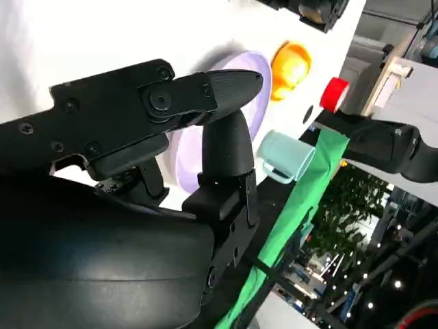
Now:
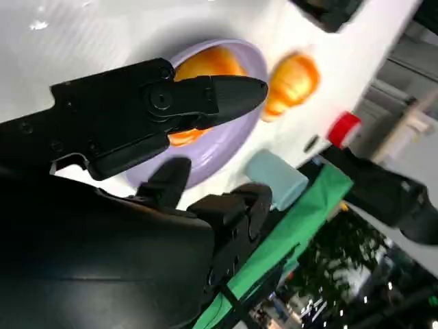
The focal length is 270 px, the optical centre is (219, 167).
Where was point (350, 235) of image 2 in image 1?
[353, 189]
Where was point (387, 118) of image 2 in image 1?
[370, 71]
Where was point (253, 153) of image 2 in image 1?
[264, 136]
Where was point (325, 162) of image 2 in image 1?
[321, 127]
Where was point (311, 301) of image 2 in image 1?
[328, 258]
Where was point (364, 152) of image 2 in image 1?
[353, 108]
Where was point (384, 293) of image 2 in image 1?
[395, 235]
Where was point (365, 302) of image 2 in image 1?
[379, 247]
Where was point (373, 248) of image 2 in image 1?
[377, 196]
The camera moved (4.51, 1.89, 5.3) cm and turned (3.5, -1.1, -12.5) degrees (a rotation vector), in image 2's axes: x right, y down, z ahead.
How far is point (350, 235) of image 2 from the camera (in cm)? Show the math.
In image 1: (353, 189)
Lens distortion: small
With the camera's turn undone = (353, 189) rotated by (-3.5, 1.1, 12.5) degrees = (351, 236)
Disparity in x = 351 - 350 = 1 px, too small to triangulate
Depth ≈ 373.4 cm
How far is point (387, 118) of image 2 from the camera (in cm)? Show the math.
In image 1: (370, 71)
Lens distortion: small
With the camera's turn undone = (370, 71) rotated by (-3.5, 1.1, 12.5) degrees = (390, 123)
Disparity in y = 123 - 118 = 5 px, too small to triangulate
Depth ≈ 184.7 cm
